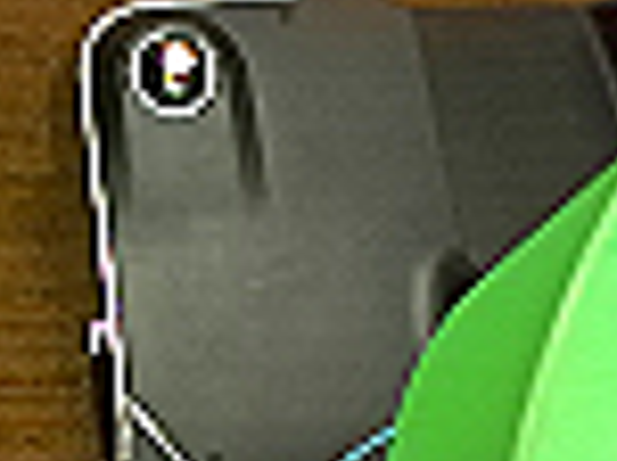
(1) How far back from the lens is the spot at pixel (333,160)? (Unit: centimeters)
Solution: 49.3cm
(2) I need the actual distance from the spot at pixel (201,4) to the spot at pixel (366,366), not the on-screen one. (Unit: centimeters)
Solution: 25.8cm
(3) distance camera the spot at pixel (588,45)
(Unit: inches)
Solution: 24.4in
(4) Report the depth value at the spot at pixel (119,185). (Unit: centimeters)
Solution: 45.5cm
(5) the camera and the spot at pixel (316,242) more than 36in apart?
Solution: No
